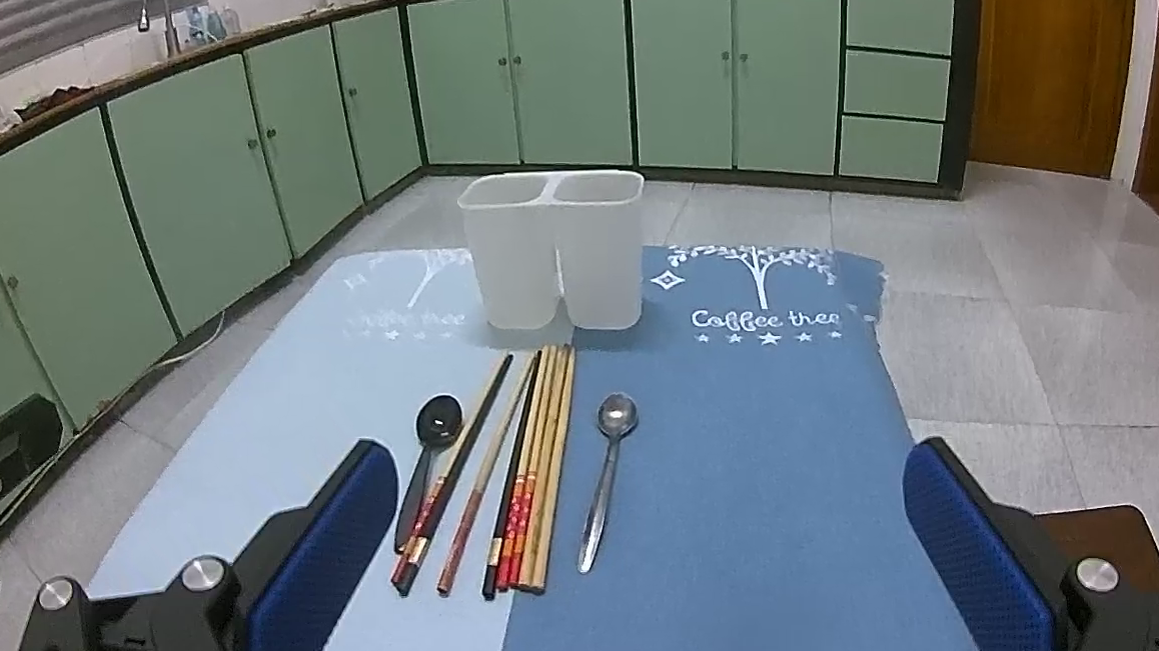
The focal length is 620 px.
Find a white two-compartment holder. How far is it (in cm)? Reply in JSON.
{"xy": [555, 248], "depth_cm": 50.9}
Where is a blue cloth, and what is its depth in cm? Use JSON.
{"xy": [731, 523], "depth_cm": 35.0}
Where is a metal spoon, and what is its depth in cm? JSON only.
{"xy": [617, 414], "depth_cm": 43.2}
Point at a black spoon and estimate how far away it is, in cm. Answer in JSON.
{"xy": [438, 419], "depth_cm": 42.3}
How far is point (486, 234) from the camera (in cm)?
49.4
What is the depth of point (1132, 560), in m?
0.507
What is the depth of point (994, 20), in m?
2.128
